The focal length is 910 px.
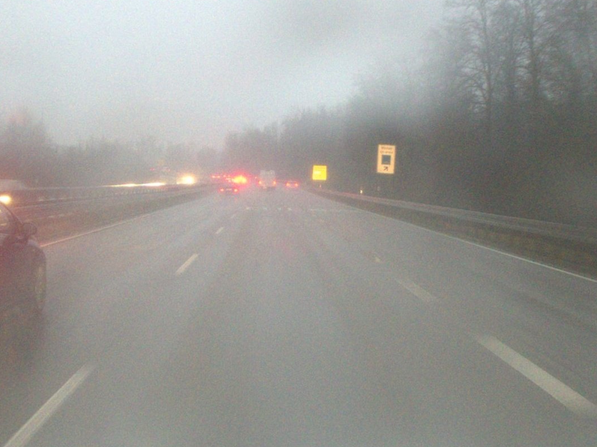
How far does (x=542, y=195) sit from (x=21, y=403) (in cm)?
2822

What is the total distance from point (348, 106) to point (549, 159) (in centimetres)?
3136

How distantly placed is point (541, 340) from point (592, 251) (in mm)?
8819

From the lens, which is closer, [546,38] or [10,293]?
[10,293]

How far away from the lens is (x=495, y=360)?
8.25m

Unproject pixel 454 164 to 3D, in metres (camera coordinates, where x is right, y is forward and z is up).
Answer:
(10.48, 61.26, 3.85)

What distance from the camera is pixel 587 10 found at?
31.3 meters

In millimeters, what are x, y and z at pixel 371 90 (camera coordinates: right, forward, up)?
(4969, 61463, 8588)

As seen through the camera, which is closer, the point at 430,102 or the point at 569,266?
the point at 569,266

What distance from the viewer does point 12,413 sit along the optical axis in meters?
6.13

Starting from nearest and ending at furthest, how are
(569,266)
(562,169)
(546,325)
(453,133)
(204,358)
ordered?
1. (204,358)
2. (546,325)
3. (569,266)
4. (562,169)
5. (453,133)

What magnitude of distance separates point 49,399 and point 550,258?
15.4 m

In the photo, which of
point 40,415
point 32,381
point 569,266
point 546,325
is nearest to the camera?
point 40,415

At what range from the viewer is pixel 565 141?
31378 millimetres

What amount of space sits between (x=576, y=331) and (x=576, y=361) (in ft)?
6.30

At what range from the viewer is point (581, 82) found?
104 ft

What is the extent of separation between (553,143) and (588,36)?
3.68 metres

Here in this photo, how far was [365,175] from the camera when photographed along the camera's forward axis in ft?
203

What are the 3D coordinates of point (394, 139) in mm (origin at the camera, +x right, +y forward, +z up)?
(6559, 61727, 5489)

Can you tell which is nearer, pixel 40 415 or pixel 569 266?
pixel 40 415

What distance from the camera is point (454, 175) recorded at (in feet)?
201

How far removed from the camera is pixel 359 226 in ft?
204

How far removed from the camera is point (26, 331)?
9.10 metres
